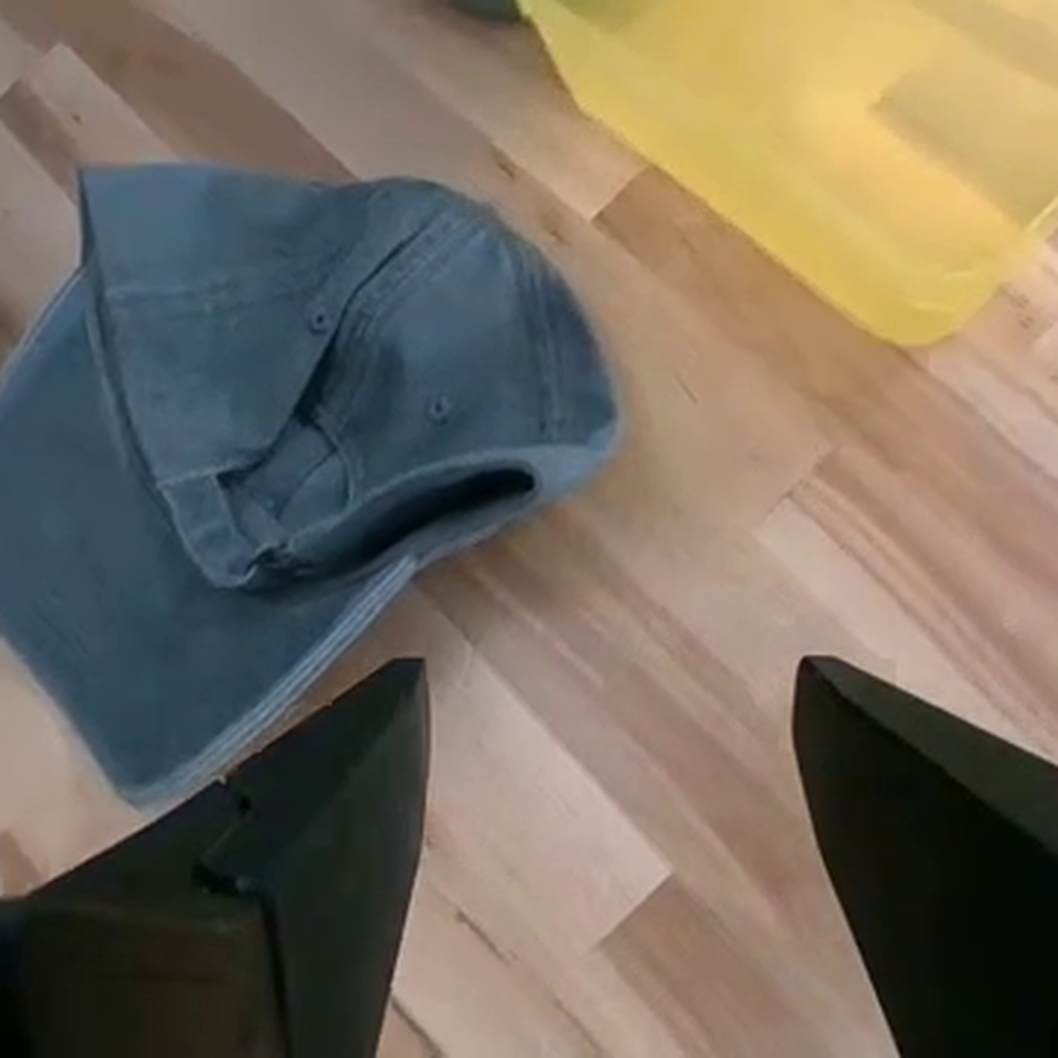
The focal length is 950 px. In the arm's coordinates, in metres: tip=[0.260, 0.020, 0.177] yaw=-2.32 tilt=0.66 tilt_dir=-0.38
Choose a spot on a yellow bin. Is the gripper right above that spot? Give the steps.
Yellow bin: at (894, 130)
Where the gripper would land: (749, 748)
Gap right in the image ≈ 0.060 m
Gap up in the image ≈ 0.206 m
Image right, in the arm's axes = (cos(yaw), sin(yaw)) = (cos(-2.32), sin(-2.32)) = (-0.681, -0.732)
Image up, in the arm's axes = (-sin(yaw), cos(yaw)) = (0.732, -0.681)
Move = gap right × image right + gap up × image up = 0.060 × (-0.681, -0.732) + 0.206 × (0.732, -0.681) = (0.110, -0.184) m
New position = tip + move = (0.260, 0.020) + (0.110, -0.184) = (0.370, -0.164) m
Distance to move = √(0.110² + (-0.184)²) = 0.214 m
Lined up (within 0.02 m)? 0.214 ≥ 0.02, so no
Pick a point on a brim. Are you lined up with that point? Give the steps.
Brim: at (177, 662)
Where the gripper would land: (749, 748)
Gap right in the image ≈ -0.186 m
Gap up in the image ≈ 0.029 m
Image right, in the arm's axes = (cos(yaw), sin(yaw)) = (cos(-2.32), sin(-2.32)) = (-0.681, -0.732)
Image up, in the arm's axes = (-sin(yaw), cos(yaw)) = (0.732, -0.681)
Move = gap right × image right + gap up × image up = -0.186 × (-0.681, -0.732) + 0.029 × (0.732, -0.681) = (0.148, 0.116) m
New position = tip + move = (0.260, 0.020) + (0.148, 0.116) = (0.408, 0.136) m
Distance to move = √(0.148² + 0.116²) = 0.188 m
Lined up (within 0.02 m)? 0.188 ≥ 0.02, so no
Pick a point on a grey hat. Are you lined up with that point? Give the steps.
Grey hat: at (301, 395)
Where the gripper would land: (749, 748)
Gap right in the image ≈ -0.144 m
Gap up in the image ≈ 0.121 m
Image right, in the arm's axes = (cos(yaw), sin(yaw)) = (cos(-2.32), sin(-2.32)) = (-0.681, -0.732)
Image up, in the arm's axes = (-sin(yaw), cos(yaw)) = (0.732, -0.681)
Move = gap right × image right + gap up × image up = -0.144 × (-0.681, -0.732) + 0.121 × (0.732, -0.681) = (0.187, 0.023) m
New position = tip + move = (0.260, 0.020) + (0.187, 0.023) = (0.447, 0.043) m
Distance to move = √(0.187² + 0.023²) = 0.188 m
Lined up (within 0.02 m)? 0.188 ≥ 0.02, so no
